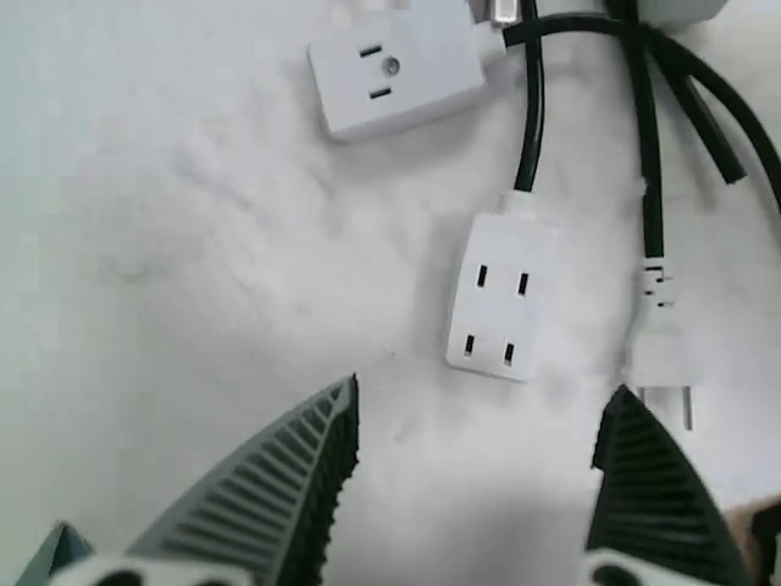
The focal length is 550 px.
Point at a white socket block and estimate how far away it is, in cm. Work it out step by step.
Pixel: (497, 299)
Edge pixels: (482, 373), (524, 192)
Span in the image = sqrt((524 - 482)**2 + (373 - 192)**2) = 186 px
Real span ~ 5.7 cm
Depth = focal length * real span / span in the image = 550 * 5.7 / 186 = 16.9 cm
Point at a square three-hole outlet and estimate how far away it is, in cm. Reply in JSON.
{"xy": [391, 73], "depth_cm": 16.6}
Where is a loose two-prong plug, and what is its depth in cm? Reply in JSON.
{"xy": [662, 359], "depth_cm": 17.0}
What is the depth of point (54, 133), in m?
0.22
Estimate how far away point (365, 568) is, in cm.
21.3
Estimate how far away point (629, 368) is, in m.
0.17
